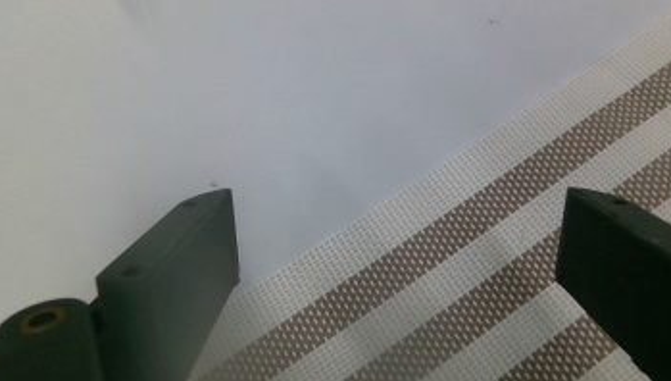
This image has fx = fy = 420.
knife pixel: not visible
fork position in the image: no fork in view
